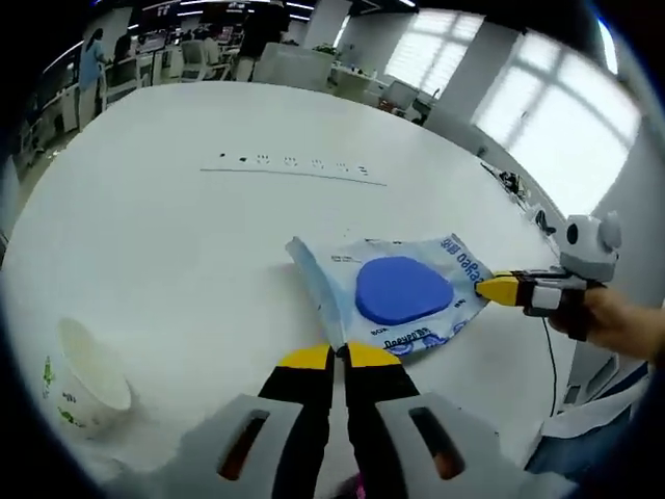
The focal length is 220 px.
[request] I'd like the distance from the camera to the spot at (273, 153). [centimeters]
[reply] 30 cm.
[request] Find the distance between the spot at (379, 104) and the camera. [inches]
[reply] 93 in.
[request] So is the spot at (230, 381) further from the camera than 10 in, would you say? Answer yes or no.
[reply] No.
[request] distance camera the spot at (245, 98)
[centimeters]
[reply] 44 cm.
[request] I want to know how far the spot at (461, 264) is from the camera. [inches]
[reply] 8 in.
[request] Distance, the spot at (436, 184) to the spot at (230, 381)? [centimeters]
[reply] 51 cm.
